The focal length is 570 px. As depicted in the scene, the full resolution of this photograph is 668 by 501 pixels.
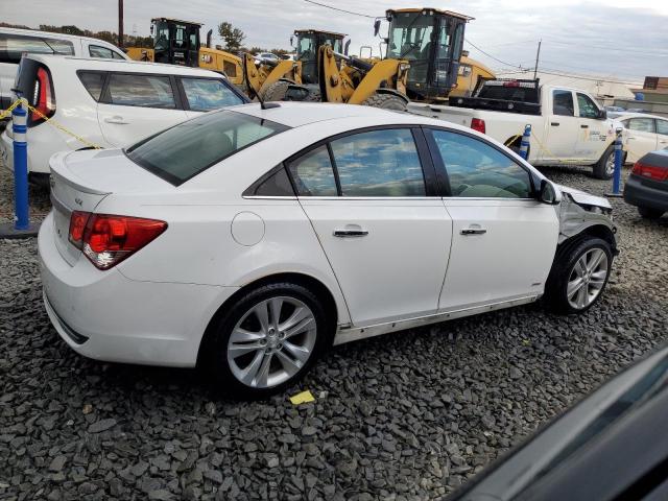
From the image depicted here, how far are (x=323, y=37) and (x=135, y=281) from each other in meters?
16.9

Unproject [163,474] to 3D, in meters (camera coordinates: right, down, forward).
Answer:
(-0.76, 0.99, 2.52)

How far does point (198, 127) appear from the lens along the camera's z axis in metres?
3.61

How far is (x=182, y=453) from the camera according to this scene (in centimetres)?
265

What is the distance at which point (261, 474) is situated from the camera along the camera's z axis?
101 inches

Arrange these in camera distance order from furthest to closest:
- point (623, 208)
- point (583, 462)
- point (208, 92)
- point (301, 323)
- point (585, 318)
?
point (623, 208) > point (208, 92) > point (585, 318) > point (301, 323) > point (583, 462)

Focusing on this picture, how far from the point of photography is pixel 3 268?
4.51m

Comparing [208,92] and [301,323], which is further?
[208,92]

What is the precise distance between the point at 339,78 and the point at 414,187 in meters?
9.18

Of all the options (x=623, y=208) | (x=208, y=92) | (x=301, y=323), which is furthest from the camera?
(x=623, y=208)

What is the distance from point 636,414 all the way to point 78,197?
8.44ft

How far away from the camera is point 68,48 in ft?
37.0

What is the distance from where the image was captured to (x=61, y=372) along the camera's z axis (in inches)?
125

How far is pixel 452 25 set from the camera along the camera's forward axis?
13.2 metres

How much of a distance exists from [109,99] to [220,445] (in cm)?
484

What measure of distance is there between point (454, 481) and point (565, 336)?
6.52 ft

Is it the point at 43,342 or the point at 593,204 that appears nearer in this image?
the point at 43,342

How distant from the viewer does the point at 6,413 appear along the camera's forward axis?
9.19 ft

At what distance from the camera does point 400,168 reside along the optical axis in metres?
3.41

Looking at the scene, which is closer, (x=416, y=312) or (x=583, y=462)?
(x=583, y=462)

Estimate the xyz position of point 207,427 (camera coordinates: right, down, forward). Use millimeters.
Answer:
(-632, 881, 2830)

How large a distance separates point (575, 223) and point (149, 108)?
4.79 m

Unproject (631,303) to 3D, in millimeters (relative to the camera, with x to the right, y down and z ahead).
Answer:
(2625, 464, 5004)
